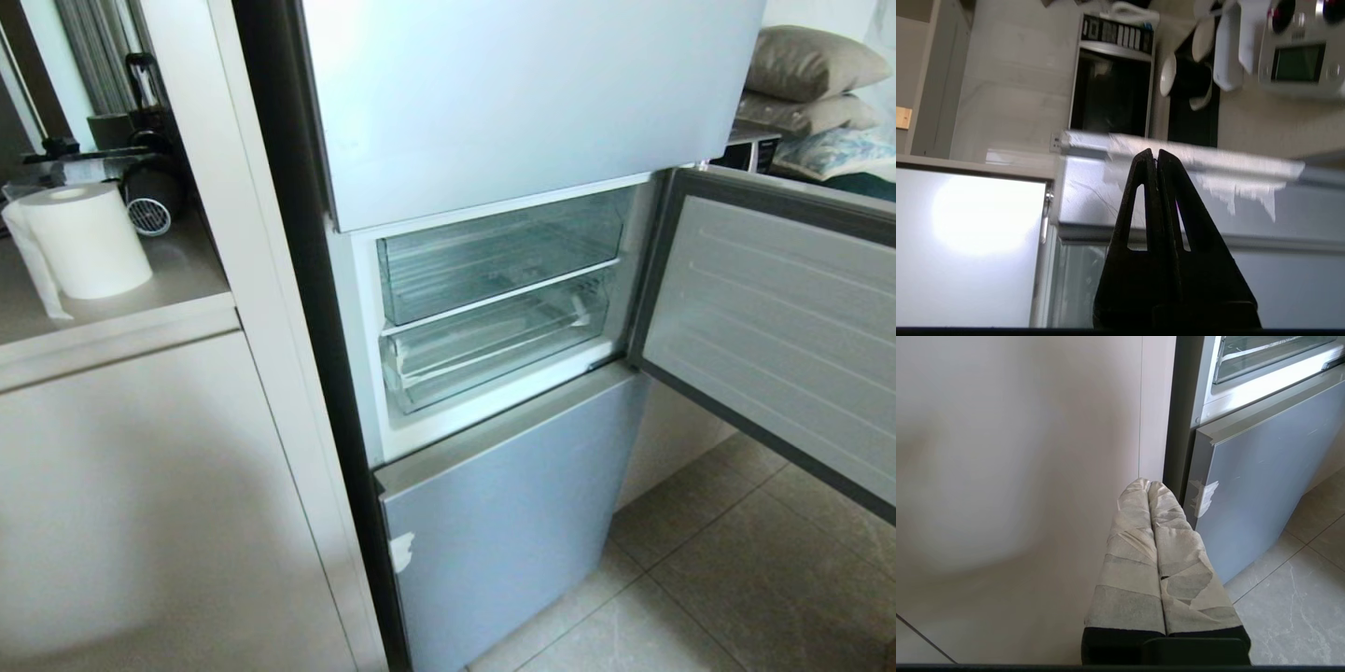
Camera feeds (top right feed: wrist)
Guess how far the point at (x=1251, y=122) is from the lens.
~0.529 m
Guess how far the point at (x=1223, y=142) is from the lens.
~0.616 m
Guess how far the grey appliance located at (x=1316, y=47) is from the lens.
~0.339 m
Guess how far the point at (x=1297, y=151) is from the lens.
~0.416 m
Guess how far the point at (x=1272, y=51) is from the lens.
~0.406 m
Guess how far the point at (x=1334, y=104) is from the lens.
~0.367 m
